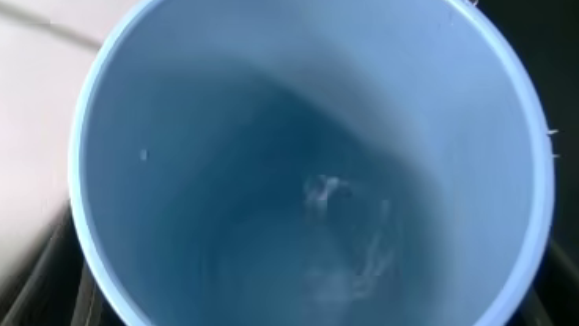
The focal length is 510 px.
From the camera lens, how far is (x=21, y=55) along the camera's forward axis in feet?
1.22

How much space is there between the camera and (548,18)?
33.7cm

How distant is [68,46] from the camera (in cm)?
39.0

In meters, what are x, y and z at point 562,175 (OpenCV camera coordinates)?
(0.163, 0.008, 0.321)

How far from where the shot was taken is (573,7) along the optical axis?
1.087 ft

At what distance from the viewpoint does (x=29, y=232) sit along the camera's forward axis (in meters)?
0.54

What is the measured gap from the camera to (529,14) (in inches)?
13.47

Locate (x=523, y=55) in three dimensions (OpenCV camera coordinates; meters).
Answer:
(0.145, -0.066, 0.339)

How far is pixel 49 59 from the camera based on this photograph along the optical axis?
0.39 metres

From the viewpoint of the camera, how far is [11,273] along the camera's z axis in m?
0.57

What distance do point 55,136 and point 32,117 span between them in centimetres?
3.4

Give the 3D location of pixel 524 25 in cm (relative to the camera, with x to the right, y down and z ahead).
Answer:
(14.7, -8.6, 34.2)

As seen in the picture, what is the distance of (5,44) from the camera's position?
35.9 centimetres
